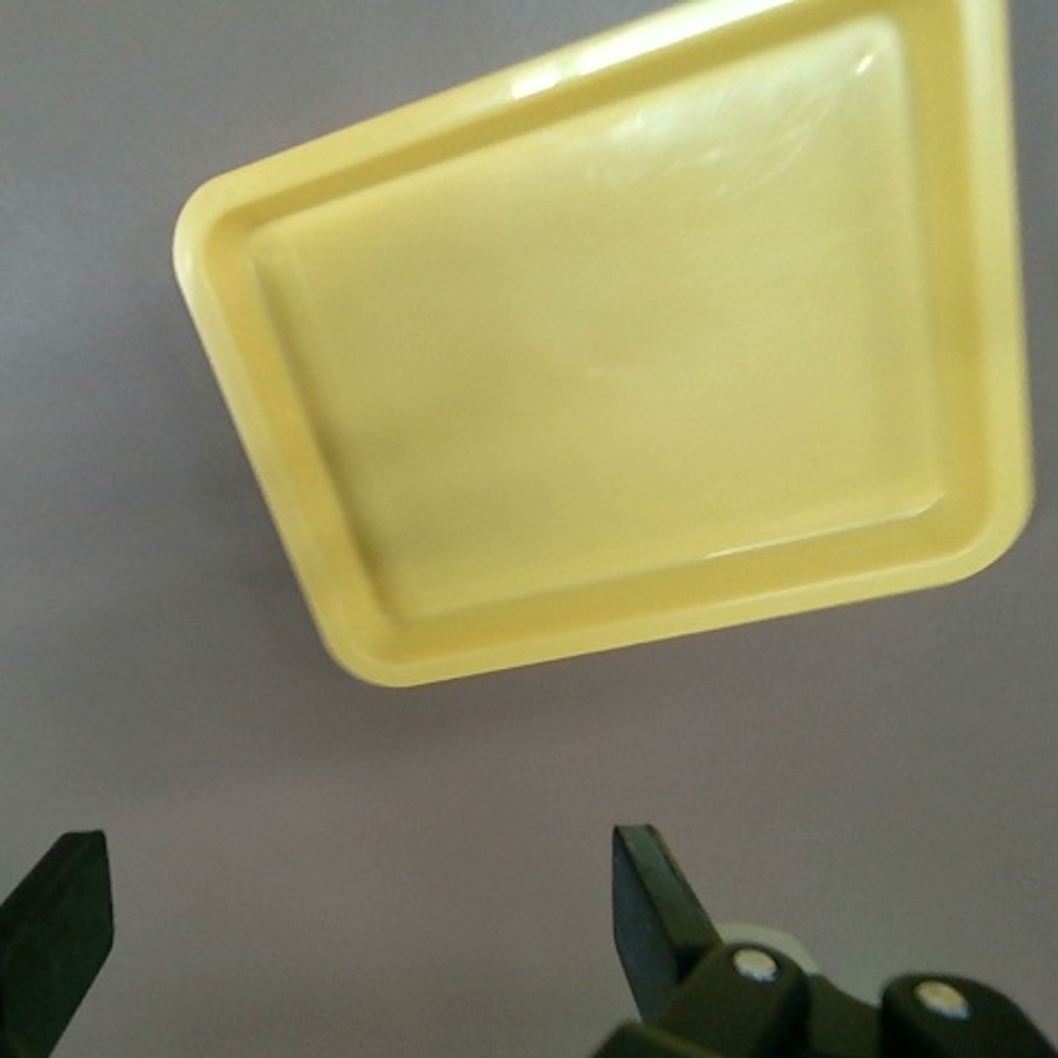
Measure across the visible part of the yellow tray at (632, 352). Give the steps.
True span ≈ 33.5 cm
Opposite edges: (228, 405), (1020, 254)
Apparent span = √((1020 - 228)² + (405 - 254)²) = 806 px
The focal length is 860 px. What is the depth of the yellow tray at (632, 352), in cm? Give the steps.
Depth = focal length × true span / apparent span = 860 × 33.5 / 806 = 35.7 cm
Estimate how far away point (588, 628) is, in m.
0.43
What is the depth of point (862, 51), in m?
0.33
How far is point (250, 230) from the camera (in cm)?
39.3
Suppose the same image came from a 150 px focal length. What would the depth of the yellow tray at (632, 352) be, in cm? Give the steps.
Depth = focal length × true span / apparent span = 150 × 33.5 / 806 = 6.2 cm
